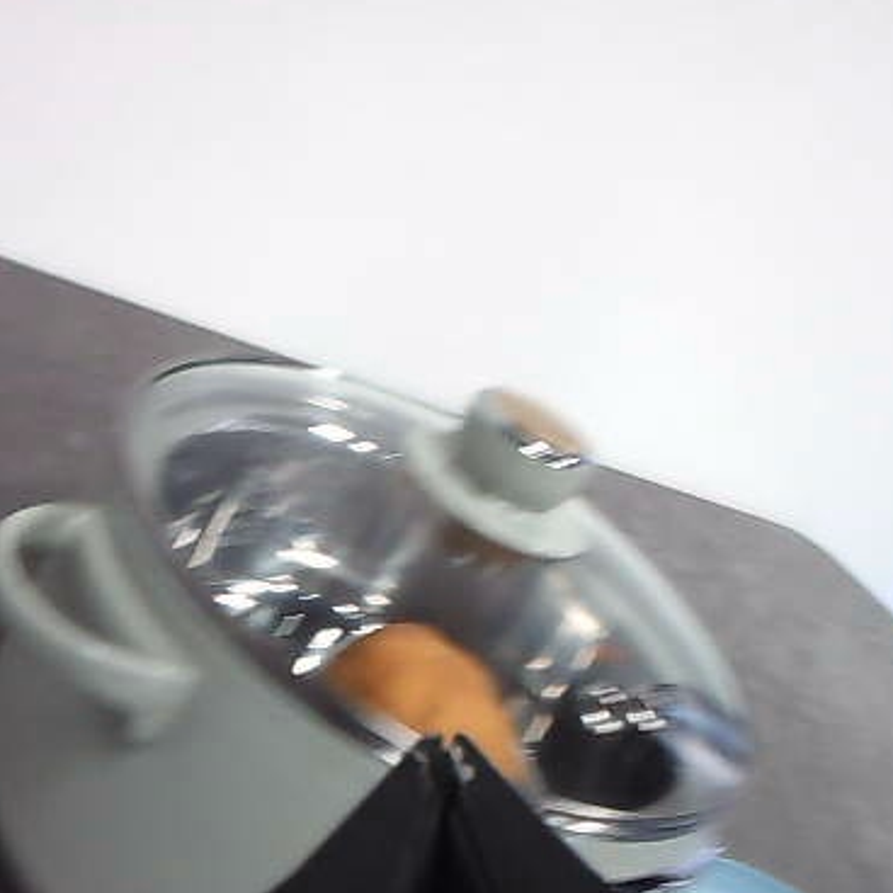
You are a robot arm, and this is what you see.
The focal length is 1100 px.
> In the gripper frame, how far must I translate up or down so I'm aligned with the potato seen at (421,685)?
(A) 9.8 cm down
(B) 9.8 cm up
A
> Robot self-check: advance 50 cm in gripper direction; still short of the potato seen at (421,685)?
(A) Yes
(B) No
B
